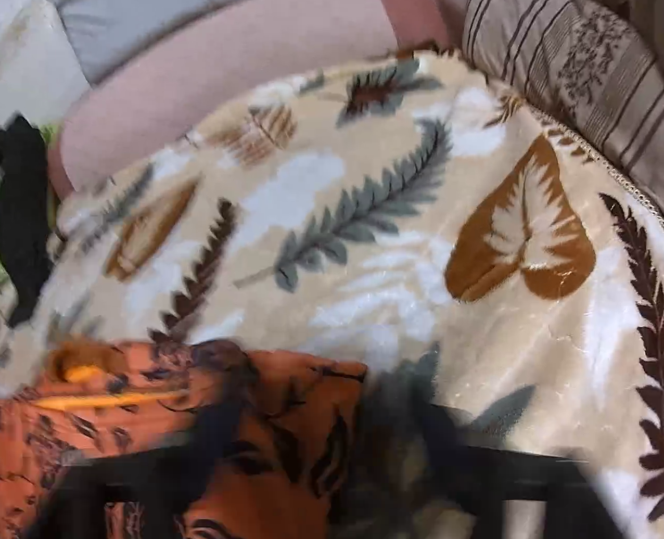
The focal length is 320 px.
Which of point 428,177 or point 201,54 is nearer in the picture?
point 428,177

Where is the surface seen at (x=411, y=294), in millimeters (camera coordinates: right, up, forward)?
(48, -15, 190)

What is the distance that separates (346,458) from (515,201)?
18.6 centimetres

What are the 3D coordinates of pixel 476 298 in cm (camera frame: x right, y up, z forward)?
(8.0, -1.5, 16.3)

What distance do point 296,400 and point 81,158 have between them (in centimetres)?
59.6

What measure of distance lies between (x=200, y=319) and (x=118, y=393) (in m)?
0.09

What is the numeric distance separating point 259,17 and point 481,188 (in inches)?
16.40

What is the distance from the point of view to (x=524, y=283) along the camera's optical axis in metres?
0.14

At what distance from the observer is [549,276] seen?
13.9 centimetres

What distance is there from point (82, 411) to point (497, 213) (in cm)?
33.6

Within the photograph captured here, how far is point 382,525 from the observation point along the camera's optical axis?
4.57 inches

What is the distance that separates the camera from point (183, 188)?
36.0 cm

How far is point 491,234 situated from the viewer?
183mm

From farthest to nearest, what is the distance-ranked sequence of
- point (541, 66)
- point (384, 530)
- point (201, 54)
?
point (201, 54)
point (541, 66)
point (384, 530)

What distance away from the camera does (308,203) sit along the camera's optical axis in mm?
272

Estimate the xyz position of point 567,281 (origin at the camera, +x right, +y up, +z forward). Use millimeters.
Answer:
(123, -4, 133)

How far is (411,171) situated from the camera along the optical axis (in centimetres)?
25.7

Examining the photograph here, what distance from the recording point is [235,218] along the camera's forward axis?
29.3 cm

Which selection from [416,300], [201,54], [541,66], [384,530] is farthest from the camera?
[201,54]

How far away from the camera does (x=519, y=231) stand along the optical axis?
0.535ft

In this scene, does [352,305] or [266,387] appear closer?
[266,387]

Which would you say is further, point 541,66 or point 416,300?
point 541,66

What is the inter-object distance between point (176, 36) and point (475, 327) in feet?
2.01
